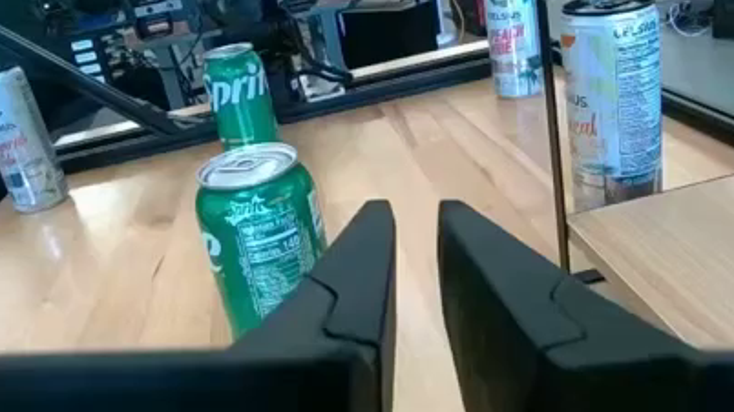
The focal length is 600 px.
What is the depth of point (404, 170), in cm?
56.2
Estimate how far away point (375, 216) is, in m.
0.10
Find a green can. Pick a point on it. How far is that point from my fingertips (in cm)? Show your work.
Where the fingertips would meet: at (413, 230), depth ≈ 10.9 cm
Green can: at (256, 203), depth ≈ 28.6 cm
Forward = object depth − fingertip depth = 28.6 − 10.9 = 17.7 cm
Right of the fingertips ≈ -5.8 cm
Down from the fingertips ≈ 1.7 cm
Straight-line distance = √(forward² + right² + down²) = √(17.7² + (-5.8)² + 1.7²) = 18.7 cm
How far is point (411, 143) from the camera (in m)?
0.62
